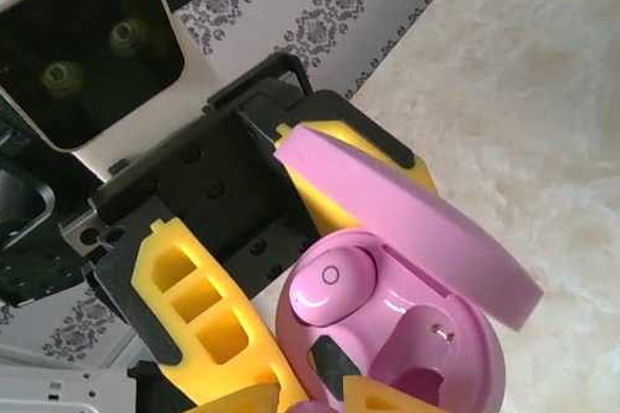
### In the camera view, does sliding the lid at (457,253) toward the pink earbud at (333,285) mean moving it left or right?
left

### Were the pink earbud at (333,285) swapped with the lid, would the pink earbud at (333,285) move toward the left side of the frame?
no

